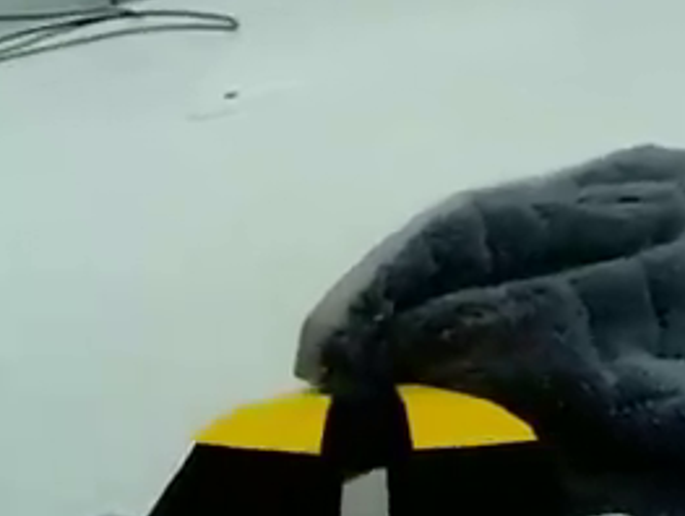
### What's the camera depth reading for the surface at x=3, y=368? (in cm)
15.2

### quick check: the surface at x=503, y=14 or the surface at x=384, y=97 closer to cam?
surface at x=384, y=97

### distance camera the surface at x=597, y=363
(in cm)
10.9

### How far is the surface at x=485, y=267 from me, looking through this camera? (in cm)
13.0

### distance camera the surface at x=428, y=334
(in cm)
11.9

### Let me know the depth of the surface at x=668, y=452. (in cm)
9.5

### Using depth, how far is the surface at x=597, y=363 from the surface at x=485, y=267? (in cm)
3.6

